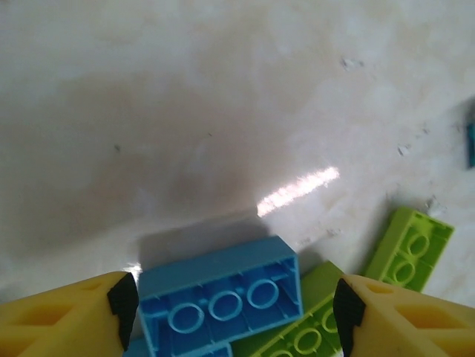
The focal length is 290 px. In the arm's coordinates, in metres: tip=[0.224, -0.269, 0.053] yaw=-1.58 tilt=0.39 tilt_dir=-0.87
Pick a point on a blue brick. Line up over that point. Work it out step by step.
Blue brick: pixel (223, 294)
Going straight down, the gripper lands at: (208, 239)
Gap right in the image ≈ 0.001 m
Gap up in the image ≈ -0.015 m
Image right, in the arm's axes = (cos(yaw), sin(yaw)) = (cos(-1.58), sin(-1.58)) = (-0.009, -1.000)
Image up, in the arm's axes = (-sin(yaw), cos(yaw)) = (1.000, -0.009)
Move = gap right × image right + gap up × image up = 0.001 × (-0.009, -1.000) + (-0.015) × (1.000, -0.009) = (-0.015, -0.001) m
Goal = tip + move = (0.224, -0.269) + (-0.015, -0.001) = (0.209, -0.270) m
Length of the move = √((-0.015)² + (-0.001)²) = 0.015 m
Lined up to begin with (within 0.02 m)? 0.015 < 0.02, so yes
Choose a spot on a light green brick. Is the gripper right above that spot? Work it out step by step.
Light green brick: pixel (297, 335)
Going straight down, the gripper lands at: (208, 239)
Gap right in the image ≈ 0.036 m
Gap up in the image ≈ -0.042 m
Image right, in the arm's axes = (cos(yaw), sin(yaw)) = (cos(-1.58), sin(-1.58)) = (-0.009, -1.000)
Image up, in the arm's axes = (-sin(yaw), cos(yaw)) = (1.000, -0.009)
Move = gap right × image right + gap up × image up = 0.036 × (-0.009, -1.000) + (-0.042) × (1.000, -0.009) = (-0.042, -0.036) m
Goal = tip + move = (0.224, -0.269) + (-0.042, -0.036) = (0.182, -0.305) m
Length of the move = √((-0.042)² + (-0.036)²) = 0.055 m
Lined up (within 0.02 m)? 0.055 ≥ 0.02, so no
